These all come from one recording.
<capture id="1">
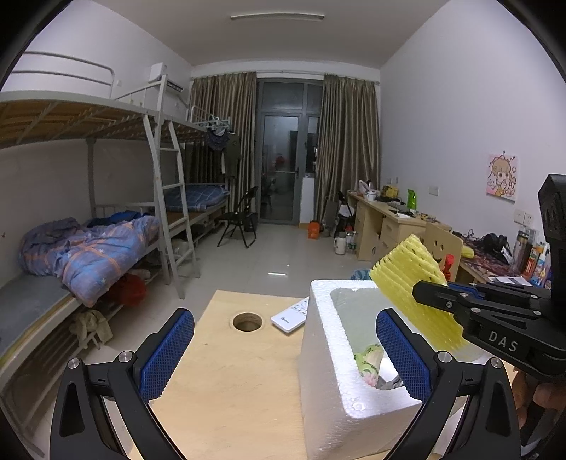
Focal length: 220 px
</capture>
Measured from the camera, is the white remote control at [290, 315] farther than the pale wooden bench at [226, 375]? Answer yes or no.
yes
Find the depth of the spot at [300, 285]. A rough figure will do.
approximately 1.9 m
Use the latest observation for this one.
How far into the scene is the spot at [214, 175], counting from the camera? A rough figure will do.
approximately 3.4 m
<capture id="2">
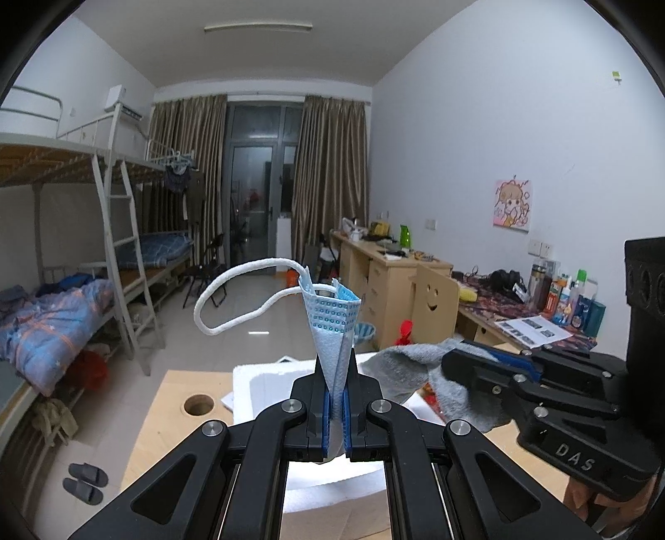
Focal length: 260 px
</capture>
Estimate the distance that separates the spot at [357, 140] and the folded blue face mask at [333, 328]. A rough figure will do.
approximately 3.8 m
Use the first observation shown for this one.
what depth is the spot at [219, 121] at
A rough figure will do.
approximately 2.5 m
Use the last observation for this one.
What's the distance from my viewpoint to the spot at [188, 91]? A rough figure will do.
approximately 2.4 m
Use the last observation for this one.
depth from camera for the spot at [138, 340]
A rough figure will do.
approximately 1.7 m
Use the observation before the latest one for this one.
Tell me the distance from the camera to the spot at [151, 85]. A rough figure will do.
approximately 1.2 m
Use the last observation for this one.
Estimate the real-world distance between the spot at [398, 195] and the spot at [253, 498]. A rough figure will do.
approximately 2.9 m
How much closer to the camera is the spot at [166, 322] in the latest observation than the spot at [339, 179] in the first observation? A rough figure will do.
1.3 m
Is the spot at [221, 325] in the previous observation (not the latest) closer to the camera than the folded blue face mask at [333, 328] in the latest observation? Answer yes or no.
no
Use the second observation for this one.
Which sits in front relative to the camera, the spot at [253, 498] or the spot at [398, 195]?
the spot at [253, 498]
